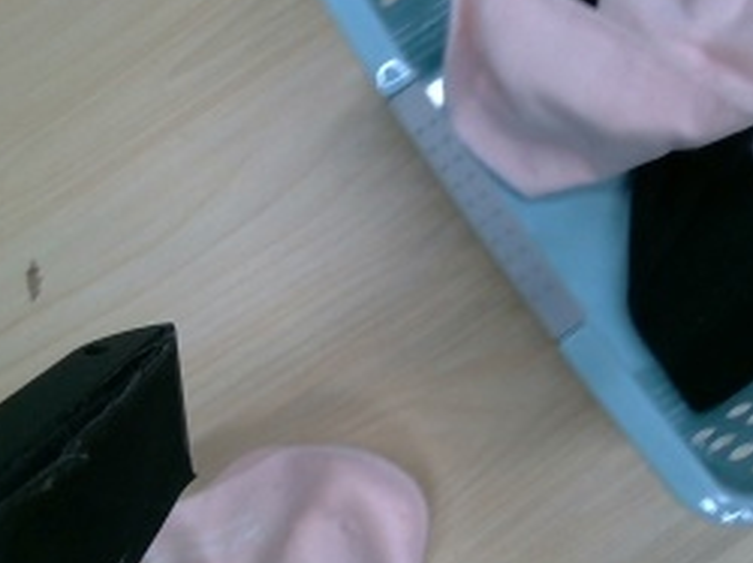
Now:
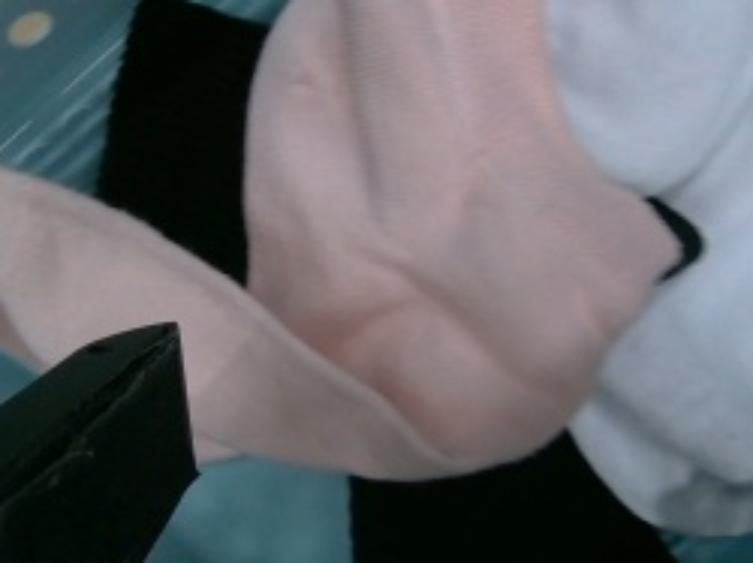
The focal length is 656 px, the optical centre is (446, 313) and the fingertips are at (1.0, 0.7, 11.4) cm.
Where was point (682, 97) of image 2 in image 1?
out of view
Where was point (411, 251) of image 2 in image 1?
[710, 32]
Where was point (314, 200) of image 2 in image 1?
[648, 13]
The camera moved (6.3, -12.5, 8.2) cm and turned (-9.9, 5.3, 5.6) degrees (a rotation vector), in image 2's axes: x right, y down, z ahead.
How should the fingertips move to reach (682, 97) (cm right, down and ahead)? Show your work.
Match in image 1: out of view, so can't triangulate
Estimated depth ≈ 13.1 cm
Right of the camera = (x − centre x) × depth ÷ focal length = (682 − 446) × 13.1 ÷ 656 = 4.7 cm
Down from the camera = (y − centre y) × depth ÷ focal length = (97 − 313) × 13.1 ÷ 656 = -4.3 cm
From the fingertips = (right, down, depth) − fingertips = (4.7, -4.3, 13.1) − (1.0, 0.7, 11.4) = (3.7, -5.0, 1.7) cm
Between the fingers? no
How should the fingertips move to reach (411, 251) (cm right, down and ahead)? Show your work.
Match in image 1: (710, 32)
Lens distortion: small
Corrected for the turn = (710, 32) rotated by (9.9, -5.3, -5.6) degrees = (628, -126)
Parallax in y = -126 − 251 = -377 px
Pixels from centre = -126 − 313 = -439 px
Depth = (focal length × move down − pixels from centre × move ahead) ÷ parallax = (656 × (-12.5) − (-439) × 8.2) ÷ (-377) = (-8200 − (-3599.8)) ÷ (-377) = -4600.2 ÷ (-377) = 12.2 cm
Right of the camera = (x − centre x) × depth ÷ focal length = (411 − 446) × 12.2 ÷ 656 = -0.7 cm
Down from the camera = (y − centre y) × depth ÷ focal length = (251 − 313) × 12.2 ÷ 656 = -1.2 cm
From the fingertips = (right, down, depth) − fingertips = (-0.7, -1.2, 12.2) − (1.0, 0.7, 11.4) = (-1.7, -1.9, 0.8) cm
Between the fingers? maybe
